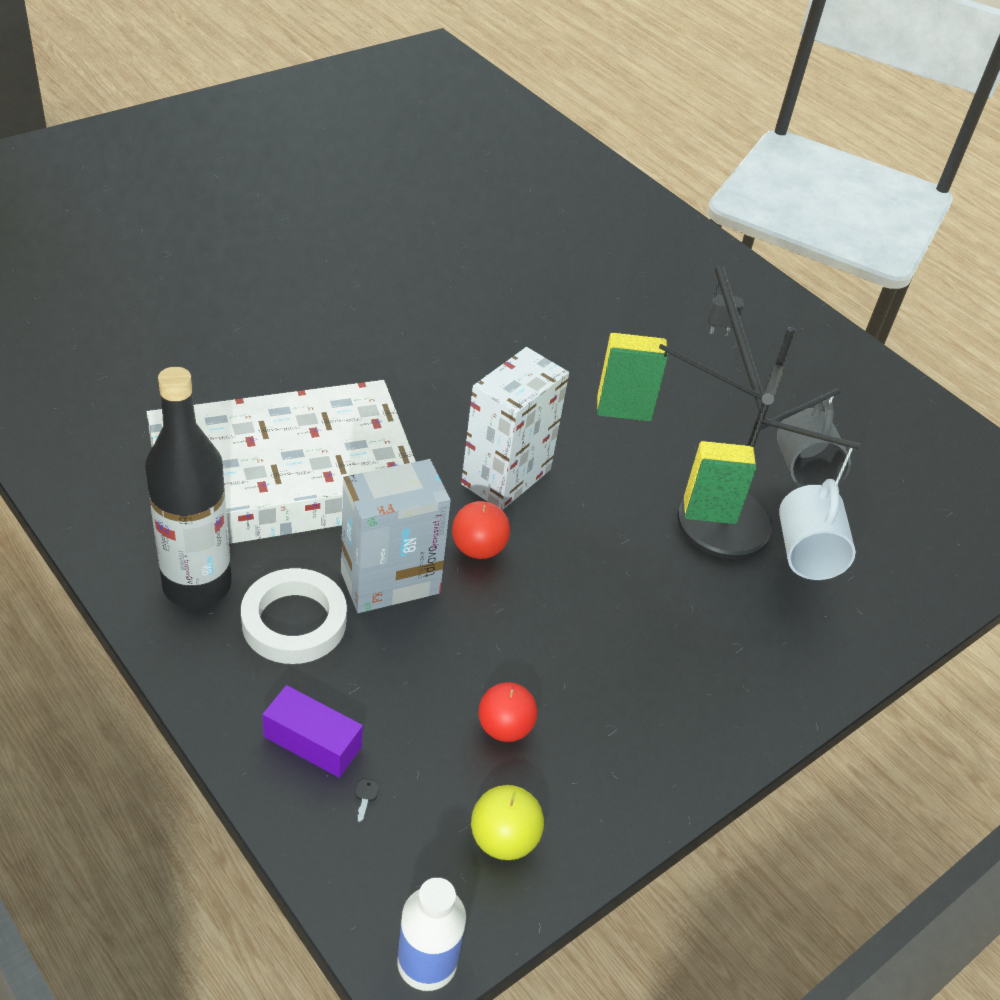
Query: What's the distance to the surface at (x=552, y=391) from the camera position?
Result: 144 centimeters
Query: What depth would a depth sensor at the camera report for the surface at (x=237, y=426)?
Result: 149 centimeters
Query: Depth-wise, the box at (x=297, y=453) or the key at (x=366, y=795): which comes first?
Result: the key
Query: So how far away from us is the bottle at (x=187, y=501) in this picture?
Result: 124 centimeters
Query: how far apart the box at (x=297, y=453) and the key at (x=366, y=795)
Result: 44 centimeters
Query: Looking at this photo, is the surface at (x=396, y=429) or the surface at (x=20, y=115) farther from where the picture was taken?
Result: the surface at (x=20, y=115)
Query: Please report how much more distance separates the camera from the surface at (x=915, y=375) than from the surface at (x=430, y=517).
Result: 47 centimeters
